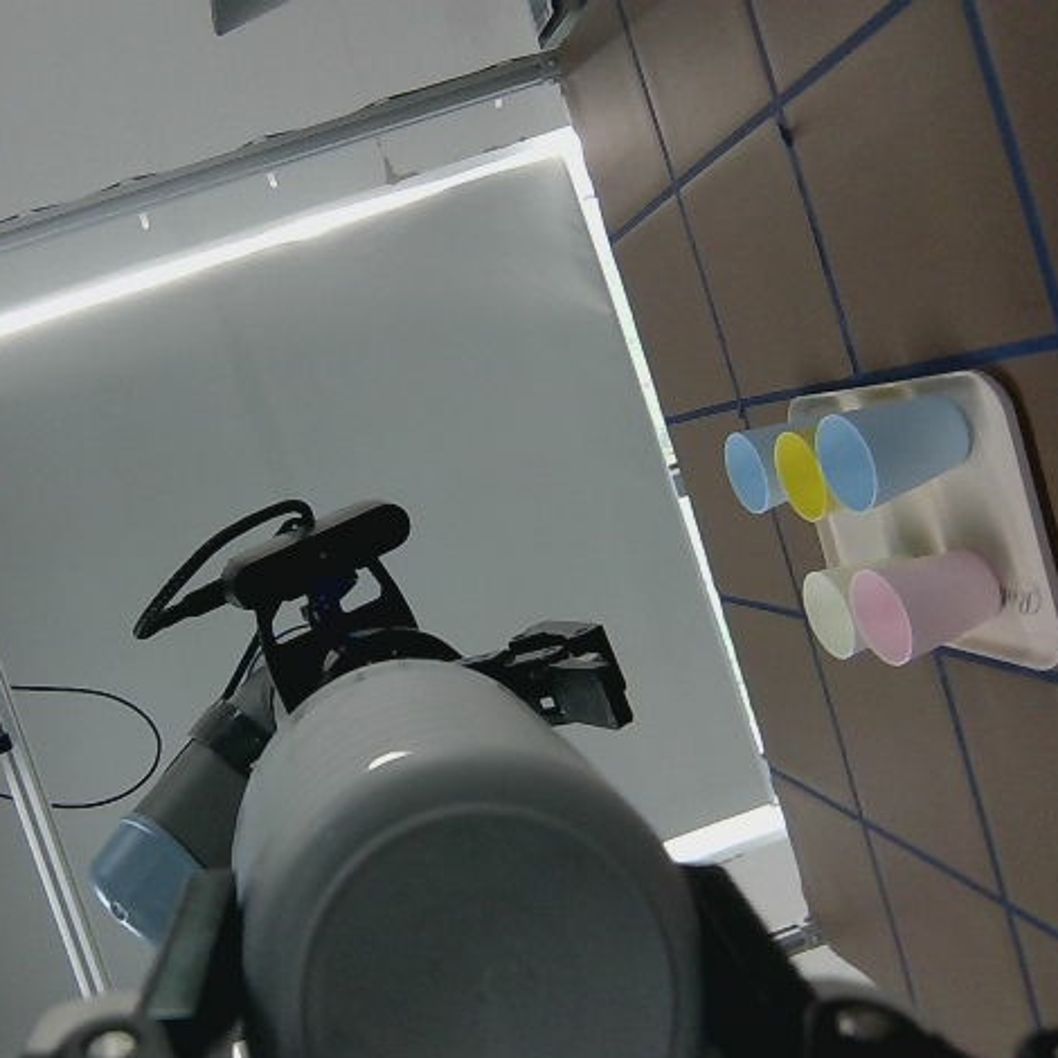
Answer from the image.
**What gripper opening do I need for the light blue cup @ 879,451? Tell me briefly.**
Approximately 63 mm.

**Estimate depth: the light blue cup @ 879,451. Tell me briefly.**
Close to 745 mm.

